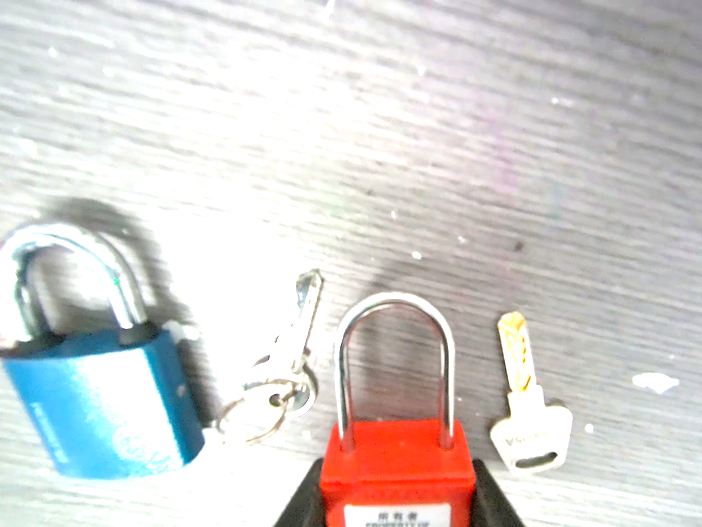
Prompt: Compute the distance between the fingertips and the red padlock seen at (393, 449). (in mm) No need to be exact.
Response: 15

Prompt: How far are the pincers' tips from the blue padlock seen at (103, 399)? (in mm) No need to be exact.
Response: 76

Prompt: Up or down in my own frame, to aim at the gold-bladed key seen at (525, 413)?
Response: up

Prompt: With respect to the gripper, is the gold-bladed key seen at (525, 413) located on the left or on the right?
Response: right

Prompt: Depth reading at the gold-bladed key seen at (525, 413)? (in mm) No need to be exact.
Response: 97

